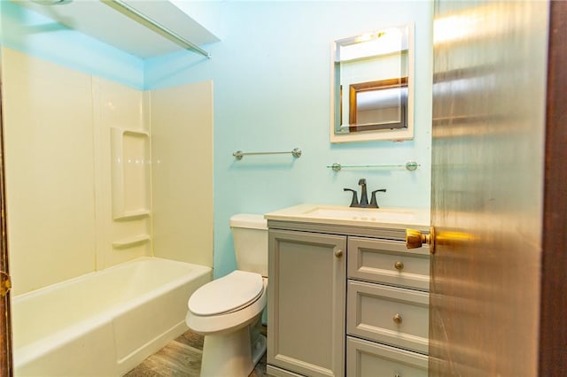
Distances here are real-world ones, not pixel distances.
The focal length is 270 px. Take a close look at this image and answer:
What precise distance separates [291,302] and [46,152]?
70.7 inches

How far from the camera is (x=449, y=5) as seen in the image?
495 millimetres

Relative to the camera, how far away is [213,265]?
6.83 ft

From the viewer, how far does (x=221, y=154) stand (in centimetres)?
204

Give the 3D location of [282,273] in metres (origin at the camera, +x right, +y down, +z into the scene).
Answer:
(-0.01, 0.43, 1.33)

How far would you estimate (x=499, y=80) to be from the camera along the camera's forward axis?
0.83ft

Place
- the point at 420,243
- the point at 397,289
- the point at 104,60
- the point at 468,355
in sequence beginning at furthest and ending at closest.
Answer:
1. the point at 104,60
2. the point at 397,289
3. the point at 420,243
4. the point at 468,355

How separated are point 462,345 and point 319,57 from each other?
1.69m

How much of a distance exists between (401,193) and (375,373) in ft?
2.99

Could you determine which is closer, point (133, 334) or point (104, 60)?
point (133, 334)

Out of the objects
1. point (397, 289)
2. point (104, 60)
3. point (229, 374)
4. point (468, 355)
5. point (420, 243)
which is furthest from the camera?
point (104, 60)

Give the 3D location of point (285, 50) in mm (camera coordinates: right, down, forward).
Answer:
(15, -929, 1787)

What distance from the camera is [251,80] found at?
1.91 metres

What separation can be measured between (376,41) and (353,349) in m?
1.63

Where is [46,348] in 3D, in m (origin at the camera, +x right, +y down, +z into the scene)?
(-1.05, 0.71, 1.18)

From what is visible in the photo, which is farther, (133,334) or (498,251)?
(133,334)

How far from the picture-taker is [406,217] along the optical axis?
133 centimetres

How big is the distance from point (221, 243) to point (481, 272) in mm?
1919

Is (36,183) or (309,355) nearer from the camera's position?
(309,355)

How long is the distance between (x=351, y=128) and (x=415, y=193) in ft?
1.74

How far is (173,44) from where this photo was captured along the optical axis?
2.09m

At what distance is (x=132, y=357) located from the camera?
4.92 feet

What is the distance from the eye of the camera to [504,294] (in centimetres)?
24
